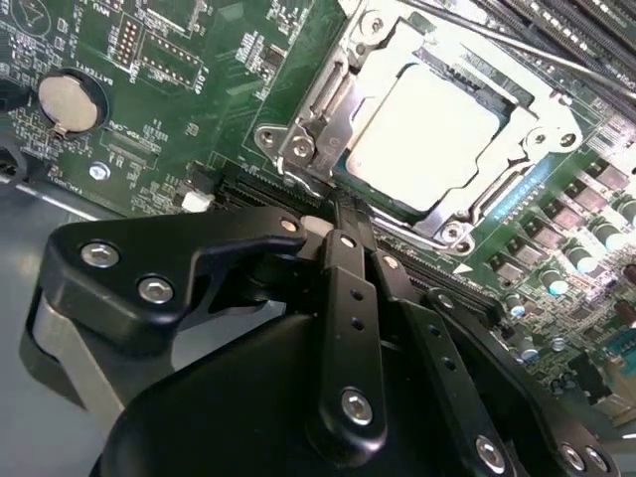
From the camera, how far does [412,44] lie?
120 mm

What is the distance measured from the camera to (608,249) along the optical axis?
16.6cm

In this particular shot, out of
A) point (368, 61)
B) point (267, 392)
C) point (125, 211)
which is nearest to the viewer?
point (267, 392)

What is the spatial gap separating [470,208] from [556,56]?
0.058 meters

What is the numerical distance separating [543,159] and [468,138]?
34 millimetres

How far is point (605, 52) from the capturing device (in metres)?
0.124

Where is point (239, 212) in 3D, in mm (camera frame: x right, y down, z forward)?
(-20, -7, 106)

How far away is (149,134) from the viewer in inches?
5.80

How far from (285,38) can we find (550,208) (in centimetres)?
11.9

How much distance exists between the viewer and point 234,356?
0.069 metres

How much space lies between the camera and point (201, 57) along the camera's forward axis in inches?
5.17

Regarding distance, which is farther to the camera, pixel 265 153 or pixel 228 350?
pixel 265 153

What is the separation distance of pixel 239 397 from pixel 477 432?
42 millimetres

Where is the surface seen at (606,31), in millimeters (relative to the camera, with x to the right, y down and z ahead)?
(90, -64, 121)

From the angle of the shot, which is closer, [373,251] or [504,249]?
[373,251]

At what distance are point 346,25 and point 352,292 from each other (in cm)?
8.4

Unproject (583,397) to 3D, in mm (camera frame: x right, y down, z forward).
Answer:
(140, 84, 204)

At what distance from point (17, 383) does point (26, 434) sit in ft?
0.161

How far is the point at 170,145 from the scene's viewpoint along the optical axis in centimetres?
14.9

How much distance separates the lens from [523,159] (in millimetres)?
143

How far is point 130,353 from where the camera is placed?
0.068m

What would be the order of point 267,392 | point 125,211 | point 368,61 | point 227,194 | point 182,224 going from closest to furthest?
point 267,392 → point 182,224 → point 368,61 → point 227,194 → point 125,211

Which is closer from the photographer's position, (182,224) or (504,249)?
(182,224)
